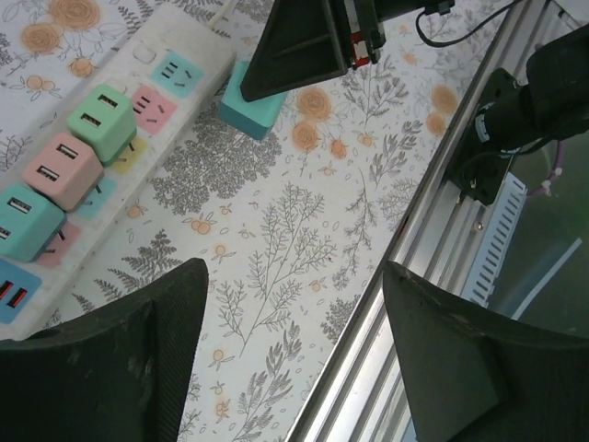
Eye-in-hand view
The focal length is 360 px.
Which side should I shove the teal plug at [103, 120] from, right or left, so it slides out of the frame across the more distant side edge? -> Left.
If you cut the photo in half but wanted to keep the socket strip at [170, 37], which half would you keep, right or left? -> Left.
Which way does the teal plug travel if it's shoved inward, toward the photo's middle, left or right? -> Right.
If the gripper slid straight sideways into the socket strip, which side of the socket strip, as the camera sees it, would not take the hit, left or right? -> Left.
